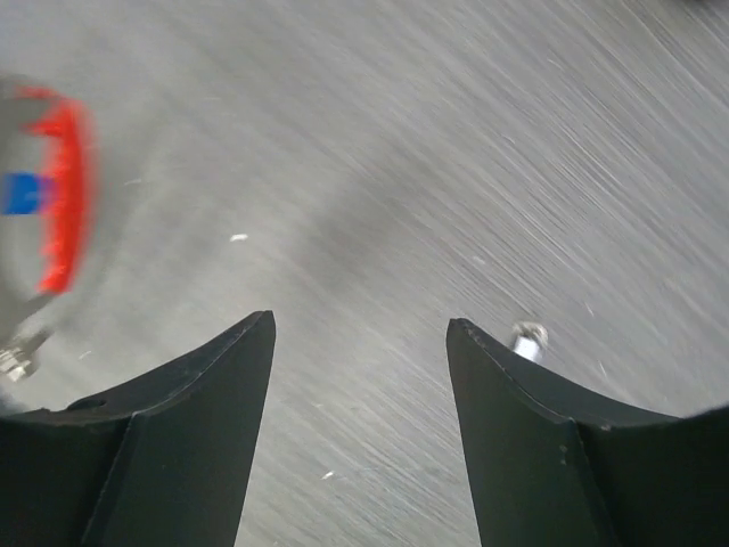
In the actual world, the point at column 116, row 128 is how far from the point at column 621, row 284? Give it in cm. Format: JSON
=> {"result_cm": 38}
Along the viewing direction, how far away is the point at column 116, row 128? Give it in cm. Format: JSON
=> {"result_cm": 30}
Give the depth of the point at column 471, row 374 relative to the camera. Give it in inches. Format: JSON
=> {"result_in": 5}
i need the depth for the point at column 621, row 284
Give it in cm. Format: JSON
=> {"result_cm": 34}
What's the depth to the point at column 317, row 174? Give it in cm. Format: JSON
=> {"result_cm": 31}
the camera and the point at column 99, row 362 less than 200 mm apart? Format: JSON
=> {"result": false}
